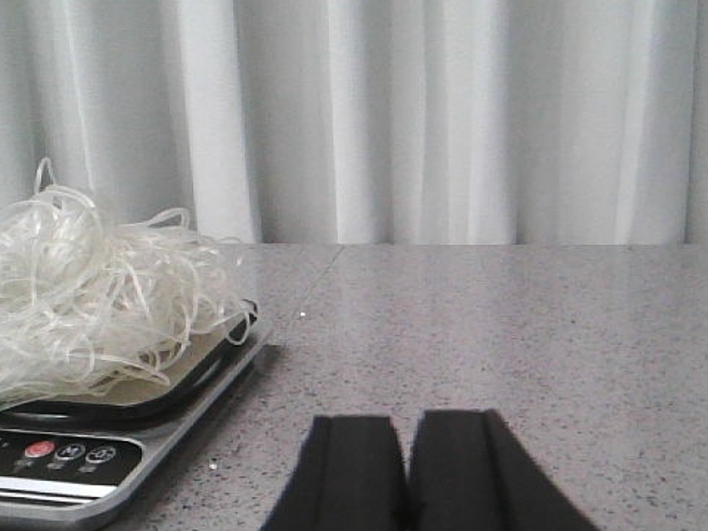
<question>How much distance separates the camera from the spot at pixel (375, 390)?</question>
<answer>0.417m</answer>
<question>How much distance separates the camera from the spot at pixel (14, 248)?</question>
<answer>0.359m</answer>
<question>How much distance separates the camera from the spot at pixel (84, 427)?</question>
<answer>0.340m</answer>
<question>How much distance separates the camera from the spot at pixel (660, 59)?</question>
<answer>0.649m</answer>
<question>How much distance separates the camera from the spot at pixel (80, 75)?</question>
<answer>0.734m</answer>
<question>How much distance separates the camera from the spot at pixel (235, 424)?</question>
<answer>0.386m</answer>
